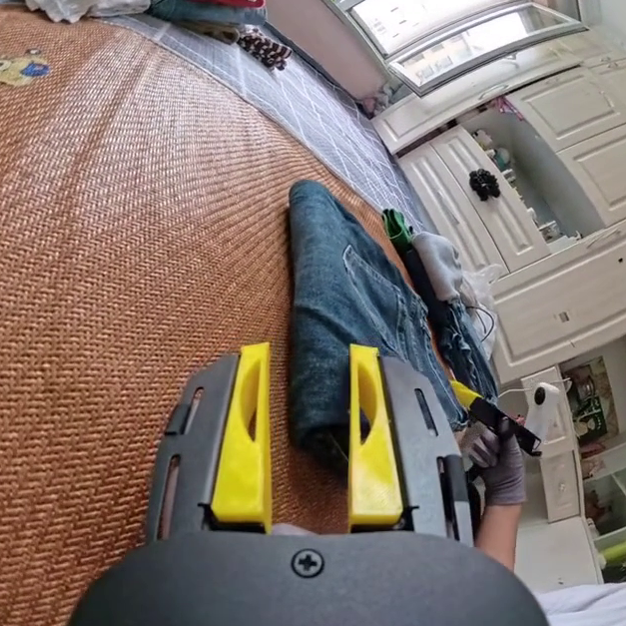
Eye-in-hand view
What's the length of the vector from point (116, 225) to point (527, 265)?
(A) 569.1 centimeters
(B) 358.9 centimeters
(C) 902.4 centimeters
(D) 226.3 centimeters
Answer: D
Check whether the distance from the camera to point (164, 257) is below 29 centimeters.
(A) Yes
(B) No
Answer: A
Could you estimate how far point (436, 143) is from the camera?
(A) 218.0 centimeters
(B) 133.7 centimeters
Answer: A
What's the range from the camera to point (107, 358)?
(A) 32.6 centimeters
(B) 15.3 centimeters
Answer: B
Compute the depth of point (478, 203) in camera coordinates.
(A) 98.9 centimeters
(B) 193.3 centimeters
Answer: B
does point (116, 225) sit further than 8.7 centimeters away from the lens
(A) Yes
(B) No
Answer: A
